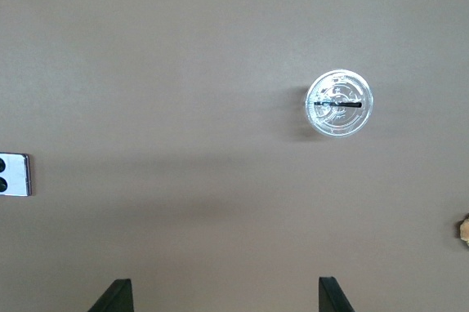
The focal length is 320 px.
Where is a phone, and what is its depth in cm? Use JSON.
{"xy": [8, 168], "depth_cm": 62.0}
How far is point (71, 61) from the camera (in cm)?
59.7
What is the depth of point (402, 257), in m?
0.65
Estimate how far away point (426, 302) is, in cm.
66.7
